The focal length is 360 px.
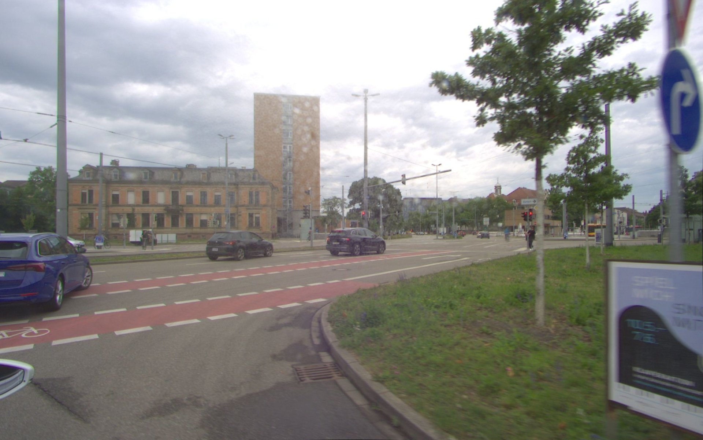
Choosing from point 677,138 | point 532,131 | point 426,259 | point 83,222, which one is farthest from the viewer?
point 83,222

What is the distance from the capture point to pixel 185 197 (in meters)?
69.4

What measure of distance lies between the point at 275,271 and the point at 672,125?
491 inches

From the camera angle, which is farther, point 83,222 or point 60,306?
point 83,222

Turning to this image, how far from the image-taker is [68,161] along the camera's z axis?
1593cm

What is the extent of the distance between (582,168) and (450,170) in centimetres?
1569

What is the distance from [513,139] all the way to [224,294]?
698cm

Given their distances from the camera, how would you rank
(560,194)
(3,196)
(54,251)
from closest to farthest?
(54,251), (560,194), (3,196)

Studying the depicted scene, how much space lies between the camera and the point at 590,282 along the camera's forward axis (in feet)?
33.9

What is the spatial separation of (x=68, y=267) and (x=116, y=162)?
75653 mm

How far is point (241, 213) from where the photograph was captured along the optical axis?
2763 inches

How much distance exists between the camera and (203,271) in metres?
13.2

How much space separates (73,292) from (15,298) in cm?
335

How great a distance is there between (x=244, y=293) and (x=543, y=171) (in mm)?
6872

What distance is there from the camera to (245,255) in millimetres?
17832

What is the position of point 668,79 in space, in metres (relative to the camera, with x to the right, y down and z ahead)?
(1.76, -0.79, 2.00)

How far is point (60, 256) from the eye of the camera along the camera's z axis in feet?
23.8

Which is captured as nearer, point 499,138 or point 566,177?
point 499,138

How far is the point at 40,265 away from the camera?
246 inches

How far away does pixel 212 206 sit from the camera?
70.1m

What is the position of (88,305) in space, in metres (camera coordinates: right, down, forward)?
(-5.38, 1.53, 7.33)

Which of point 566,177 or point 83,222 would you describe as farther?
point 83,222

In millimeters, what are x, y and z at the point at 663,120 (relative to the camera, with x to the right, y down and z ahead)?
(1729, -567, 1995)
